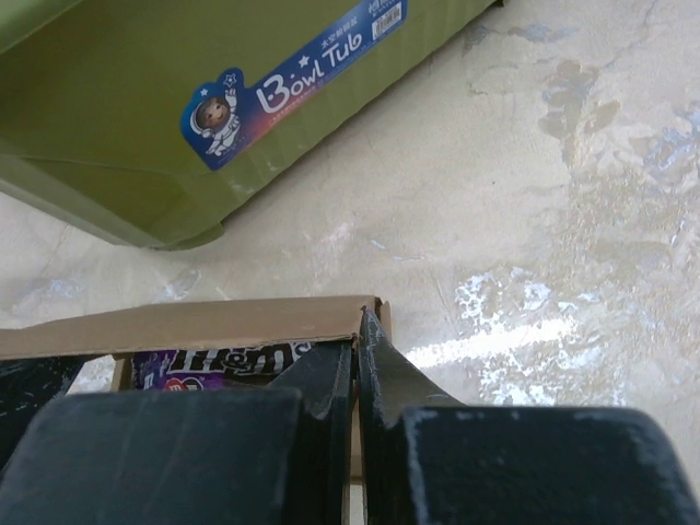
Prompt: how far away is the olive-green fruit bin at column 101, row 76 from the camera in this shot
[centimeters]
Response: 12.5 centimetres

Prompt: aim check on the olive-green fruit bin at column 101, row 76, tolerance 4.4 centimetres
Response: Nope

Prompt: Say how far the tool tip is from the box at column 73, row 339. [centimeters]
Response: 9.0 centimetres

